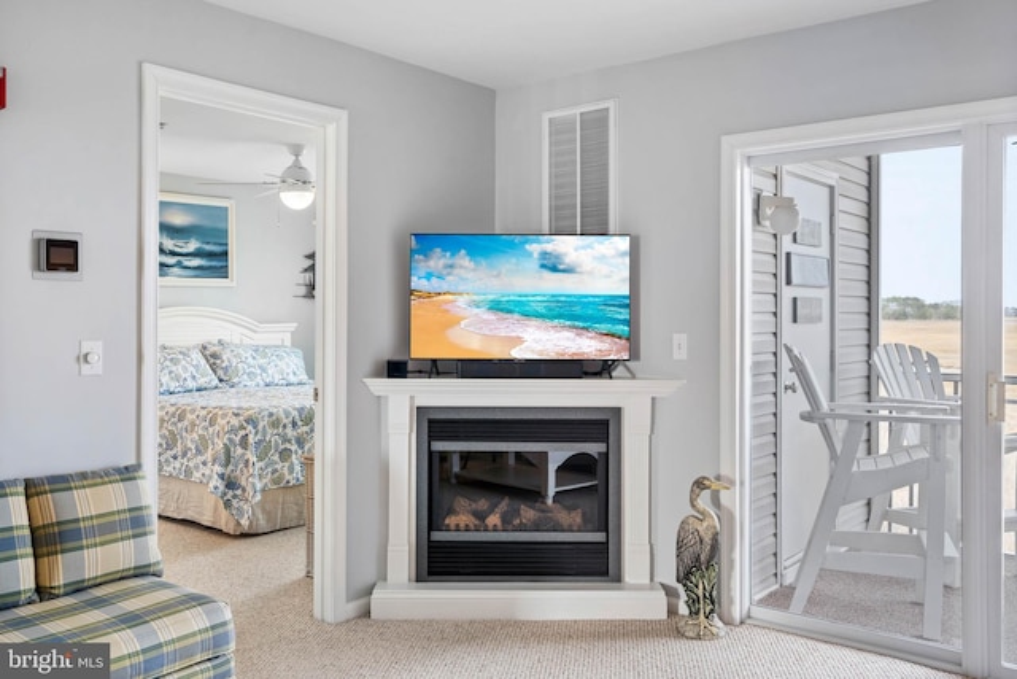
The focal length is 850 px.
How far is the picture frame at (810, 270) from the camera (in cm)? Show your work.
Endpoints: (786, 269), (829, 269)
Real size ≈ 18.2 cm
Size in the image = 829 − 786 = 43 px
Depth = focal length × real size ÷ size in the image = 850 × 18.2 ÷ 43 = 359.8 cm
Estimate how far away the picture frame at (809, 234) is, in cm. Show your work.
Endpoints: (792, 234), (822, 234)
Real size ≈ 12.4 cm
Size in the image = 822 − 792 = 30 px
Depth = focal length × real size ÷ size in the image = 850 × 12.4 ÷ 30 = 351.3 cm
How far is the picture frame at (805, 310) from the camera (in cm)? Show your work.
Endpoints: (792, 310), (823, 310)
Real size ≈ 13.0 cm
Size in the image = 823 − 792 = 31 px
Depth = focal length × real size ÷ size in the image = 850 × 13.0 ÷ 31 = 356.5 cm
